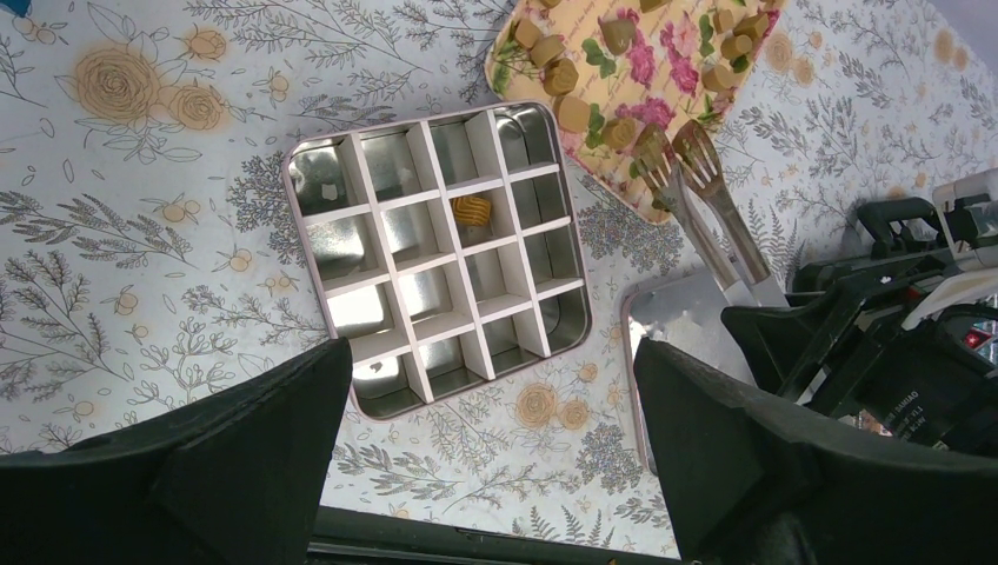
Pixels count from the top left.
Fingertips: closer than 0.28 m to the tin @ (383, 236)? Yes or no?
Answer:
yes
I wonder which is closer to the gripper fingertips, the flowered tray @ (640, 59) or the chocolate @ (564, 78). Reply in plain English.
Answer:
I'd say the chocolate.
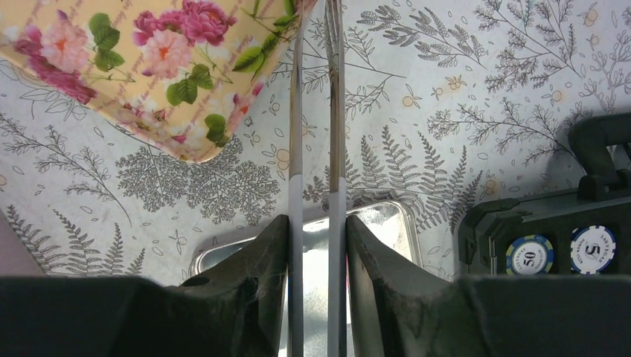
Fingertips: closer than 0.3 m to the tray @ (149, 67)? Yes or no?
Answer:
yes
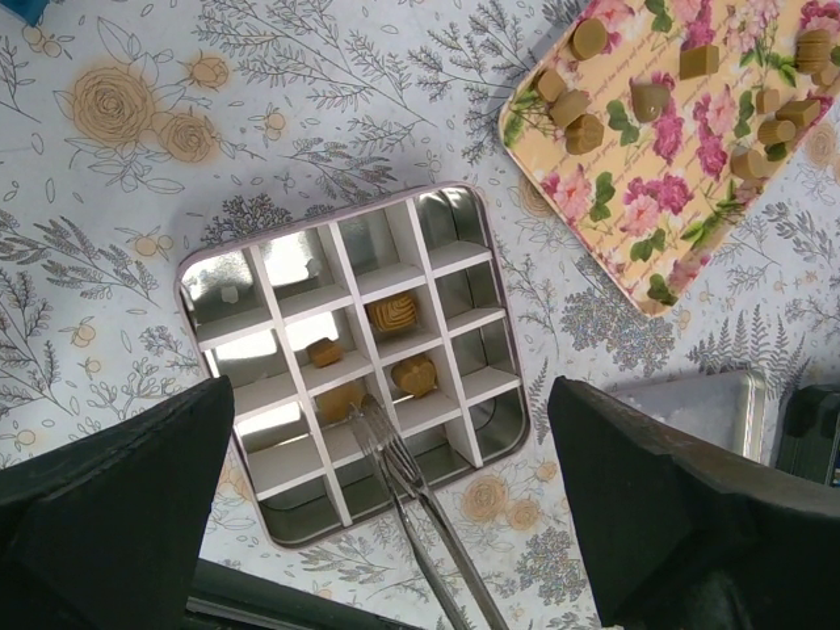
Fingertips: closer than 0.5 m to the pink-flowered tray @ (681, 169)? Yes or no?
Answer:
yes
